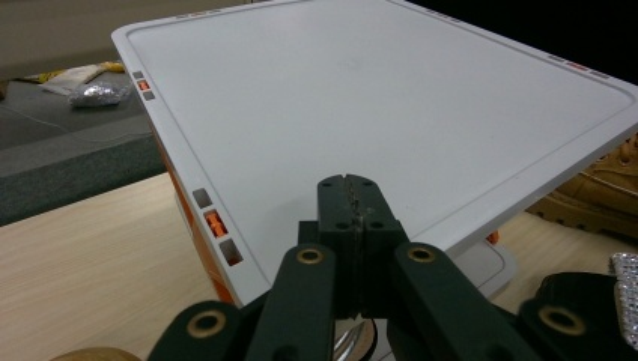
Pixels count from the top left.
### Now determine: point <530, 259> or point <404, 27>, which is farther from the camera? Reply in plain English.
In terms of distance to the camera, between point <530, 259> and point <404, 27> the larger belongs to point <530, 259>.

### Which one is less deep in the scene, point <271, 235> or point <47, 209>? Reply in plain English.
Of point <47, 209> and point <271, 235>, the one nearer the lens is point <271, 235>.

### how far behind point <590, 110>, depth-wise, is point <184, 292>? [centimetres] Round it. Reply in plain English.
Relative to the camera, point <184, 292> is deeper than point <590, 110> by 10 cm.

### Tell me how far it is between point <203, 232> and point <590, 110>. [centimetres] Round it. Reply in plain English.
A straight line from point <203, 232> to point <590, 110> would be 20 cm long.

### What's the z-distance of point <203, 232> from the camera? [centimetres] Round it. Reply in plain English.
The camera's distance to point <203, 232> comes out to 11 cm.

